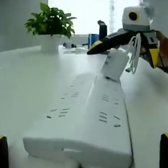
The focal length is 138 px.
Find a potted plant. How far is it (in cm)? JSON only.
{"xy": [51, 23], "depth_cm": 87.5}
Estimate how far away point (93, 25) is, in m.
2.461
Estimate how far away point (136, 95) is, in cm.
25.0
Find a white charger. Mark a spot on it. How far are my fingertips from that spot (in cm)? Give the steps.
Where the fingertips would meet: pixel (77, 127), depth ≈ 12.4 cm
White charger: pixel (114, 64), depth ≈ 26.0 cm
Ahead = object depth - fingertip depth = 26.0 - 12.4 = 13.6 cm
Right of the fingertips ≈ 6.7 cm
Down from the fingertips ≈ -6.9 cm
Straight-line distance = sqrt(ahead^2 + right^2 + down^2) = sqrt(13.6^2 + 6.7^2 + (-6.9)^2) = 16.7 cm
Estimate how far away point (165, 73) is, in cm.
42.1
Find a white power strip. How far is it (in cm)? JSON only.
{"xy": [84, 113], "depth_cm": 12.4}
